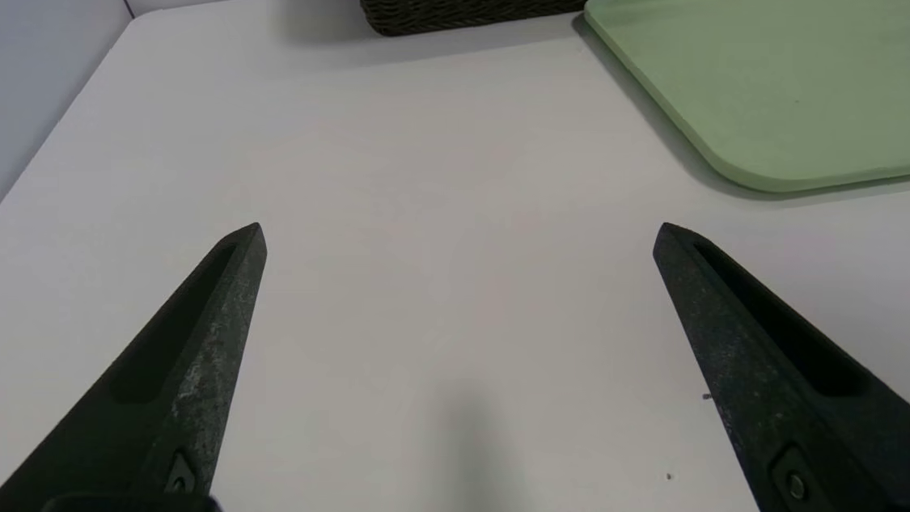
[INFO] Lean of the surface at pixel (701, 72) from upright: 89 deg
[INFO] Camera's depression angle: 47 deg
